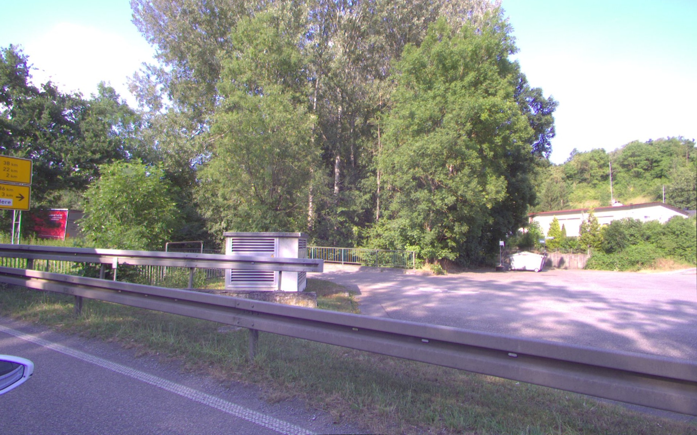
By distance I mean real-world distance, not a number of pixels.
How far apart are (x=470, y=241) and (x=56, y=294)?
22476mm

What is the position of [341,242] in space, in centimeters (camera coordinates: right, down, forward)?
(-60, 150, 3024)

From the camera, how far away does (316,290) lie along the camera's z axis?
12.2 metres

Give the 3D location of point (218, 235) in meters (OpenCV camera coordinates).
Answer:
(-10.48, 0.87, 28.66)

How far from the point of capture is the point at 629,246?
126ft

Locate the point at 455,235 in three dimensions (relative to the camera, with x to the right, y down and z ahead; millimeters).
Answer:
(6104, 609, 20527)

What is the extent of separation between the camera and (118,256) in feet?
26.2

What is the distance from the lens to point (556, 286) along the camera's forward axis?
16.3m

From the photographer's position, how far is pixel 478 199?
18.7 metres

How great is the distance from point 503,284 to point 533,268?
11.5m

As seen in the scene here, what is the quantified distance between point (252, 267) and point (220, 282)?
4.87m

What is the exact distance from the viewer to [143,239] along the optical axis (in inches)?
603

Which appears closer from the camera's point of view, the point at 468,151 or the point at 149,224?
the point at 149,224

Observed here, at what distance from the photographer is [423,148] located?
1808 cm

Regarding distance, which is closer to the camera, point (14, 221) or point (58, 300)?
point (58, 300)

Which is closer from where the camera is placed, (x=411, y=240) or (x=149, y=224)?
(x=149, y=224)

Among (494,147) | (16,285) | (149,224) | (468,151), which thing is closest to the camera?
(16,285)

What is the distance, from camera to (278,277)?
32.5 ft

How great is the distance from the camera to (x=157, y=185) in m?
15.9

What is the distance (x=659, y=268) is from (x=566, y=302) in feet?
101

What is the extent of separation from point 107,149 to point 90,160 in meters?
1.56

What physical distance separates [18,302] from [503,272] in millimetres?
24963

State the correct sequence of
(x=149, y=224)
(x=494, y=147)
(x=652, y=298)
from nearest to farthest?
(x=652, y=298)
(x=149, y=224)
(x=494, y=147)
